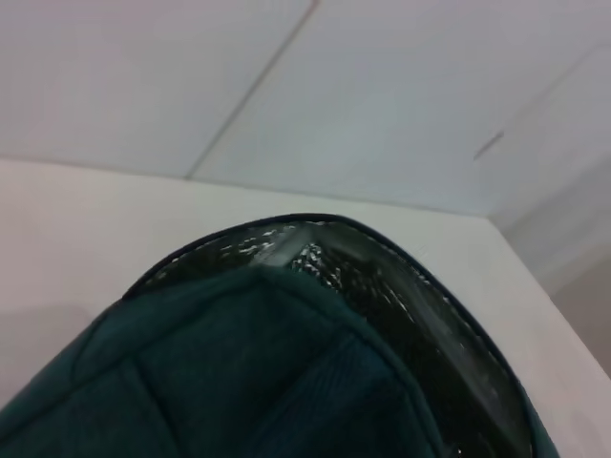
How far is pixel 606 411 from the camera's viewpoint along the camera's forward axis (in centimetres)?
77.2

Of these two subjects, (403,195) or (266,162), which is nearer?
(266,162)

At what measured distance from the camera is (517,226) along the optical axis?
1057mm

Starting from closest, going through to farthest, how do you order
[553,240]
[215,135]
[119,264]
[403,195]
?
1. [119,264]
2. [215,135]
3. [403,195]
4. [553,240]

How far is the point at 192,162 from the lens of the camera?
0.508 meters

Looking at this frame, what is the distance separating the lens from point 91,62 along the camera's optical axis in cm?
37.9

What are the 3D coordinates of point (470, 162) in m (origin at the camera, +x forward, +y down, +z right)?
(0.749, -0.089, 0.219)

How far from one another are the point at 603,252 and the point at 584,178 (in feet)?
2.115

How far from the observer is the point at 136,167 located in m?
0.481

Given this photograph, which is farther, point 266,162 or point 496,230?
point 496,230

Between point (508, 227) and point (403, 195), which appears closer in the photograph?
point (403, 195)

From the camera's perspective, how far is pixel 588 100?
29.27 inches

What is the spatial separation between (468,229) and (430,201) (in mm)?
110

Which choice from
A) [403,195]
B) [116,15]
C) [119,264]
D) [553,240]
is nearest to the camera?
[116,15]

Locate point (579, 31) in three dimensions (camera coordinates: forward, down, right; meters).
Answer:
(0.597, -0.204, 0.285)

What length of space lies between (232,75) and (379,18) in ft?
0.409

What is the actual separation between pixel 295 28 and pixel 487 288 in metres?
0.493

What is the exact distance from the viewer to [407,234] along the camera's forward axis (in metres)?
0.738

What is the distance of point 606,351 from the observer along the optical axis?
1653 millimetres

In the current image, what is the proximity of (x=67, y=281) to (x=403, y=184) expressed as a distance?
45.2 cm

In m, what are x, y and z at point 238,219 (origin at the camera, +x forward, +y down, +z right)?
(0.536, -0.011, -0.056)

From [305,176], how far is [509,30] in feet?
0.780

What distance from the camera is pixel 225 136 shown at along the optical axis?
0.497m
